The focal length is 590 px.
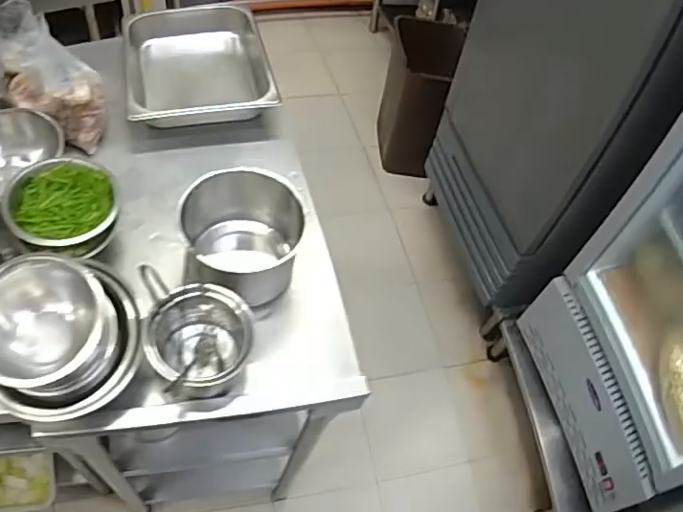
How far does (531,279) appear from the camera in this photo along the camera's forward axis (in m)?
1.468

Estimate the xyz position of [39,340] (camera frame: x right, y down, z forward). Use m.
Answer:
(-0.370, 0.101, 0.653)

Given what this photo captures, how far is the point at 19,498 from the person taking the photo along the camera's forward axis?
3.669 feet

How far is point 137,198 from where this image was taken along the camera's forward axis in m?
0.903

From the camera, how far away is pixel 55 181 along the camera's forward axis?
798mm

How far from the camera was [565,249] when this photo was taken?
1.344m

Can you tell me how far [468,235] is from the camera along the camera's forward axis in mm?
1667

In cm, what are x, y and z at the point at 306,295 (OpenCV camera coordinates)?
(-5.2, 5.8, 86.3)

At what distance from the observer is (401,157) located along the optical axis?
1977 mm

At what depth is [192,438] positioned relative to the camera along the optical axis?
1132 mm

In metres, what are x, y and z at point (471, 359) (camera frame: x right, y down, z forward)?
(0.397, 0.292, 1.722)

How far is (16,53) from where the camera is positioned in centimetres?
82.4
